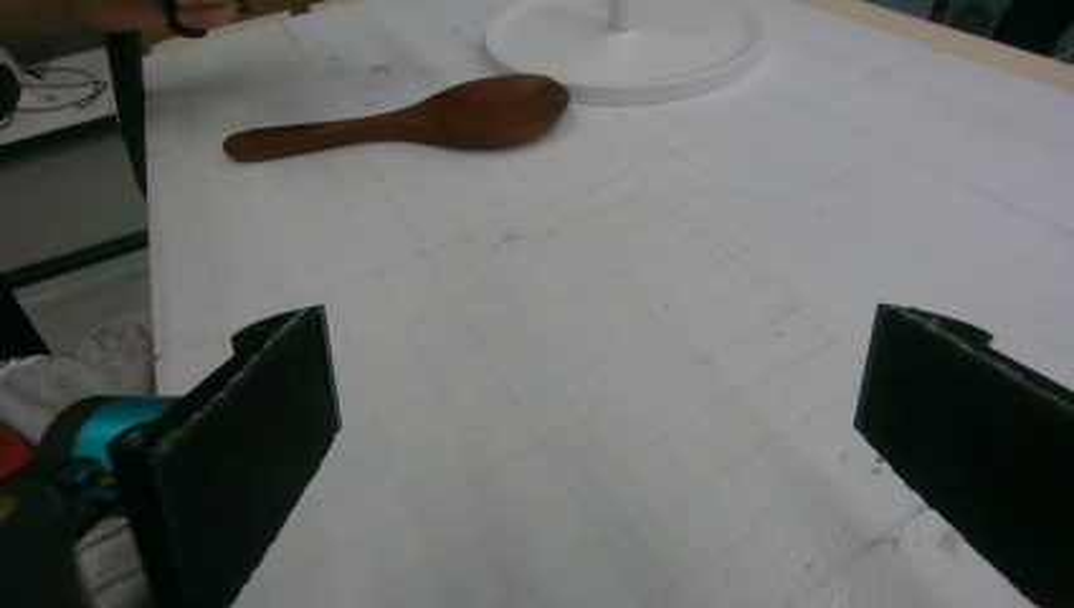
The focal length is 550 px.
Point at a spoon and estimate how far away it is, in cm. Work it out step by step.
Pixel: (495, 112)
Opposite edges: (223, 146), (568, 103)
Apparent span = √((568 - 223)² + (146 - 103)²) = 348 px
Actual span ≈ 21.6 cm
Depth = focal length · actual span / apparent span = 550 · 21.6 / 348 = 34.1 cm
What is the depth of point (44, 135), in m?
1.727
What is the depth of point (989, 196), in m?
0.262
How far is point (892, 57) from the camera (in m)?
0.372
